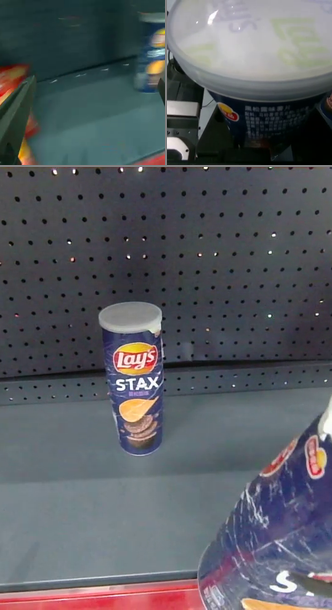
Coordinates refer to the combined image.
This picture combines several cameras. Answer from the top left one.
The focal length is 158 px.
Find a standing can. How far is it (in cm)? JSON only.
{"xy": [156, 52], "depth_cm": 37.9}
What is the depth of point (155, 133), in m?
0.340
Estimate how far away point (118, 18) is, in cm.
45.2
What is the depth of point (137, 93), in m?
0.454
